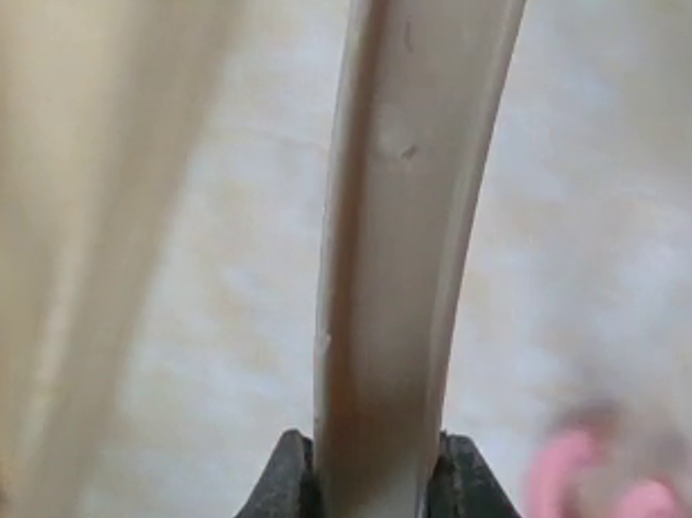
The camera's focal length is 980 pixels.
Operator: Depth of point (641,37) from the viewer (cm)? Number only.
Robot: 30.2
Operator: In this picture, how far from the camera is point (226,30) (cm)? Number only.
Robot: 43.5
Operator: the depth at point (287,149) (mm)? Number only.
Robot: 437
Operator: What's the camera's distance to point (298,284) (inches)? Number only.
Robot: 18.1
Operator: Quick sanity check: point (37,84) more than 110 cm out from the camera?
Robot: No
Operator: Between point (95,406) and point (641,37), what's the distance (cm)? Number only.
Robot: 42.9
